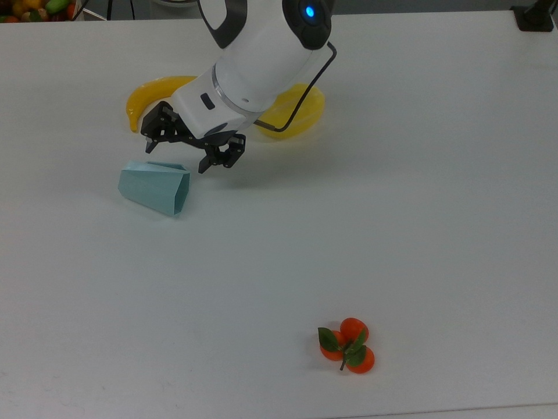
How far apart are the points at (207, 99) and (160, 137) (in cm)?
15.1
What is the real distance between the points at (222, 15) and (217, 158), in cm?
25.4
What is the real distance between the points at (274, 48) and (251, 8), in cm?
5.7
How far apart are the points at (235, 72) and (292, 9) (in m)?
0.10
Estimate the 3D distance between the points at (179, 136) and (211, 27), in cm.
18.2
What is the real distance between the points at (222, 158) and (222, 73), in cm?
20.3
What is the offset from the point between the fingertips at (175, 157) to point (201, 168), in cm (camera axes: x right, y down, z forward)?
4.2, 1.6, 0.5
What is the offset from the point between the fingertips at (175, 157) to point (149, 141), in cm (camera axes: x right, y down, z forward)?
-3.5, -2.0, -4.4
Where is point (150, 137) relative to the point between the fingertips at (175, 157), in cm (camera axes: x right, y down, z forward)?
-3.1, -2.6, -5.5
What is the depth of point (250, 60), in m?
0.57
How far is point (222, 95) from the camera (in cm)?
62.6
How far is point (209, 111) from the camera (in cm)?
62.5
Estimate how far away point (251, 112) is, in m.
0.64
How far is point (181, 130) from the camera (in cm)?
73.8
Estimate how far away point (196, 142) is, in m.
0.76
